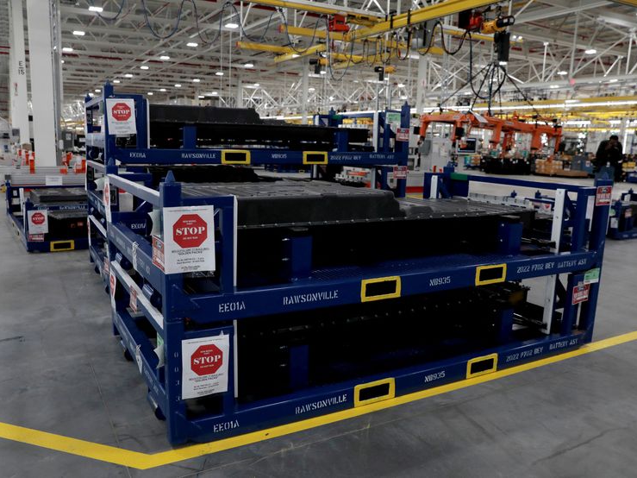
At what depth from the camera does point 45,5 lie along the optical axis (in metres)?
11.9

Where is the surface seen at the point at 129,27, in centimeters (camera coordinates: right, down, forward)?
(-750, -841, 2014)

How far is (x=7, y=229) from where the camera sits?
9.22 meters

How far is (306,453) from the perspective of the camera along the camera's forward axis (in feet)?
8.95

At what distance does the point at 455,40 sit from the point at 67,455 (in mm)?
18782

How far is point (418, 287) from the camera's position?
3172 millimetres

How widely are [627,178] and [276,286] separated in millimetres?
29006

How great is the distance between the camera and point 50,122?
12982 millimetres

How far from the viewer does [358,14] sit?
11490mm

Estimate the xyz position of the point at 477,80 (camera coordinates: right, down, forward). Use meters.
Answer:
(8.11, -8.04, 25.89)

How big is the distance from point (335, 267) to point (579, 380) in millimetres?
2060

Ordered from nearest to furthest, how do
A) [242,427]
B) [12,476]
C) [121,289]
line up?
1. [12,476]
2. [242,427]
3. [121,289]

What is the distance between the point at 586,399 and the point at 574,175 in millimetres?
25951

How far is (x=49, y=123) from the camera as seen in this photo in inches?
510

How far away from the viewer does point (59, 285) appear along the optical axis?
5834 mm

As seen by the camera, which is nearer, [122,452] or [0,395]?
[122,452]

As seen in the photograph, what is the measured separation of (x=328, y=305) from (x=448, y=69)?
58.3 feet

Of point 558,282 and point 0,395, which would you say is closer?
point 0,395

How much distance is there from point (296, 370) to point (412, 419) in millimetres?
768

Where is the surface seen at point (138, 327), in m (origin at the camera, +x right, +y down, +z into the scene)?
(-1.36, 0.67, 3.83)

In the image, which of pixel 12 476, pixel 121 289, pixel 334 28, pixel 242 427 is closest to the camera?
pixel 12 476

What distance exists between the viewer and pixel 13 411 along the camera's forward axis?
3.08 metres

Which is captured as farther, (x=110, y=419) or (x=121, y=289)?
(x=121, y=289)
